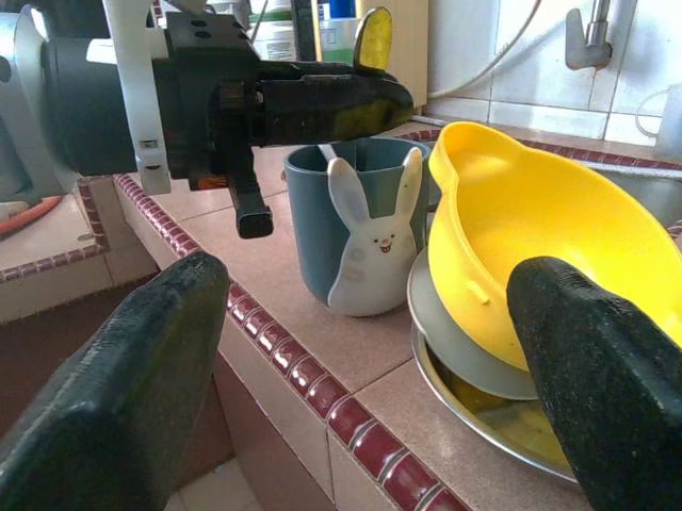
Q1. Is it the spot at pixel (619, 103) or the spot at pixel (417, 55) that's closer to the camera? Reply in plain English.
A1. The closer one is the spot at pixel (619, 103).

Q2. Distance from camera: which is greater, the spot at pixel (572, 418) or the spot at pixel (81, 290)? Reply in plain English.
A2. The spot at pixel (81, 290) is deeper.

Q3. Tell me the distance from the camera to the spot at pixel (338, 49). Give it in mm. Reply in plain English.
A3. I'd say 603 millimeters.

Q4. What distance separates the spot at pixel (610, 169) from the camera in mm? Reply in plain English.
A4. 496 millimeters from the camera.

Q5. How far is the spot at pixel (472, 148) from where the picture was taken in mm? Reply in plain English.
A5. Somewhere near 212 millimeters.

